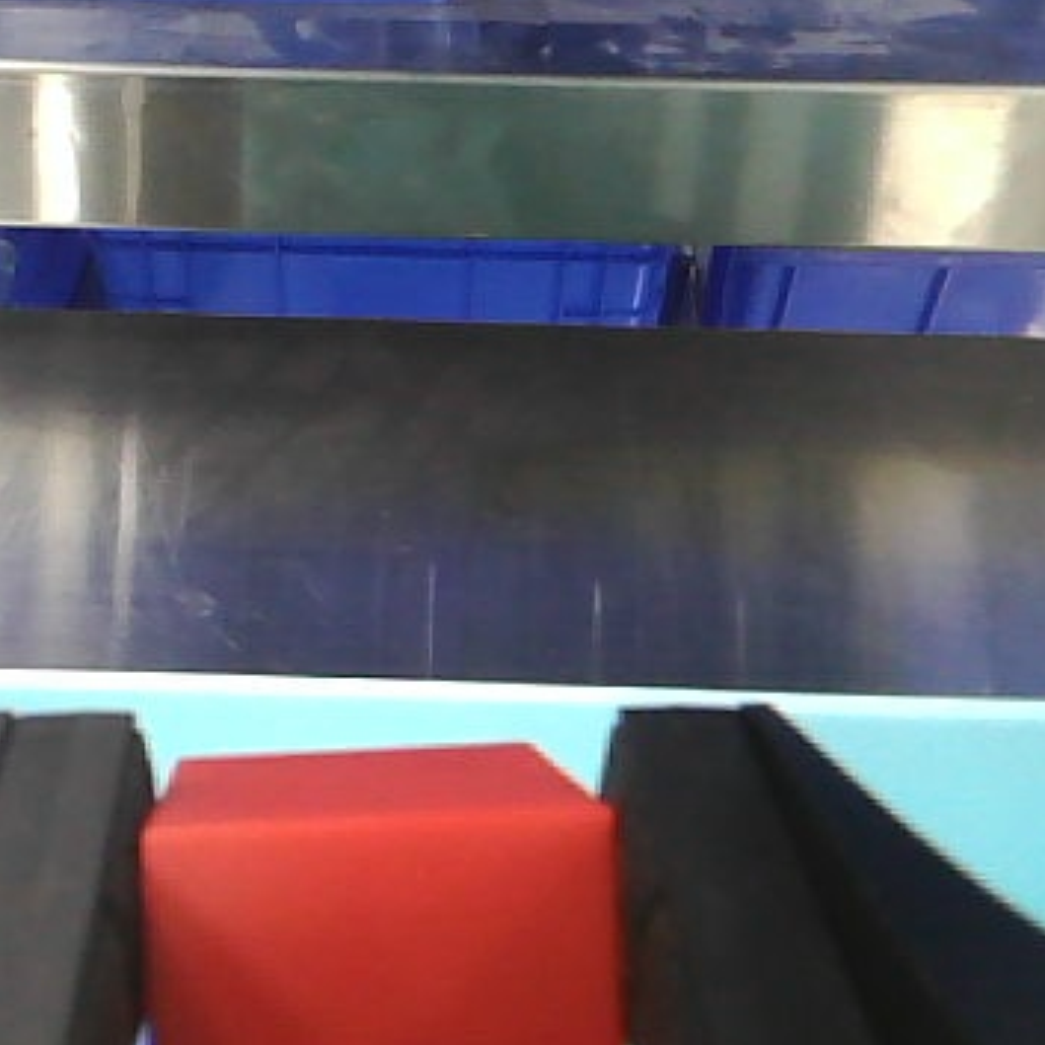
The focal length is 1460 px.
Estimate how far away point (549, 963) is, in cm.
9.8
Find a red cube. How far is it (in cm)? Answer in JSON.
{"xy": [386, 925], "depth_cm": 9.8}
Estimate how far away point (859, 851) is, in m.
0.086
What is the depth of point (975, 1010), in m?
0.071
